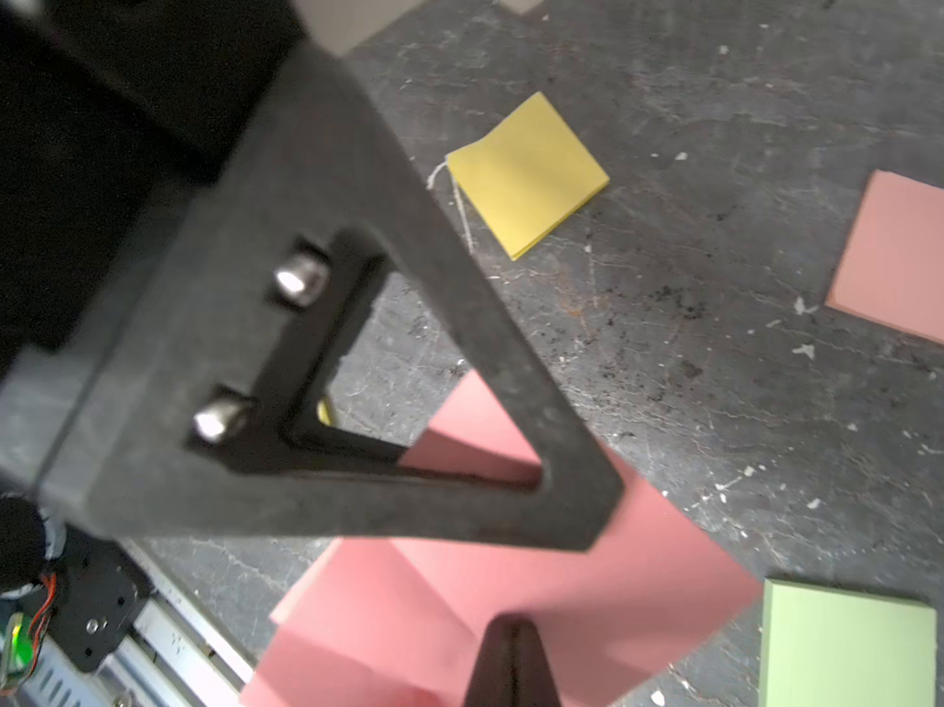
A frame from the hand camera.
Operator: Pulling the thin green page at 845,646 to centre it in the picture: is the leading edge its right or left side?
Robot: left
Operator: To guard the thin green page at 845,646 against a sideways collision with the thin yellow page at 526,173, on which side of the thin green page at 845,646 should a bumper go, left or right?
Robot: left
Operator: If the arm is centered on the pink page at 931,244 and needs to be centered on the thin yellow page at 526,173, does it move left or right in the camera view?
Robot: left
